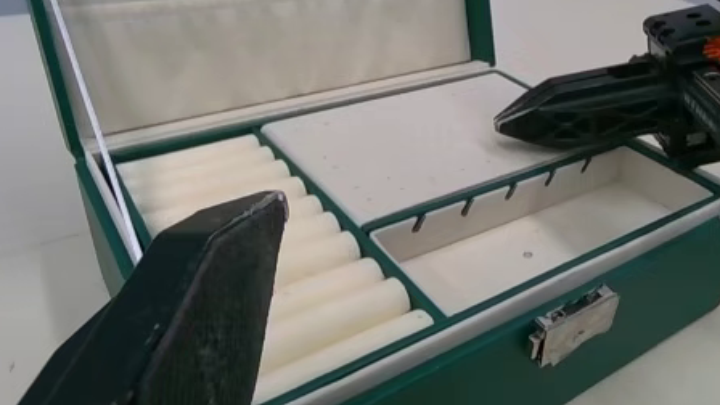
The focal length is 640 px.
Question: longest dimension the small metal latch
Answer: 0.033 m

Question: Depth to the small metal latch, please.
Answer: 0.199 m

